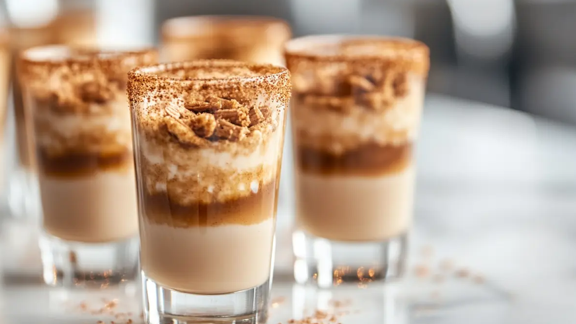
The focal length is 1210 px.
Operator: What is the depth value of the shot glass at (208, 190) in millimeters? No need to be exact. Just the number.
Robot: 345
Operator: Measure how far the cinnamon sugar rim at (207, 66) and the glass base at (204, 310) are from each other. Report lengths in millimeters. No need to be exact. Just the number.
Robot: 74
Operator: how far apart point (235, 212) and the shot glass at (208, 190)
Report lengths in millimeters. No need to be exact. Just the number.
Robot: 11
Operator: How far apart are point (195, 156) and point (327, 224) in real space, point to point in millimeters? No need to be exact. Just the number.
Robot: 78
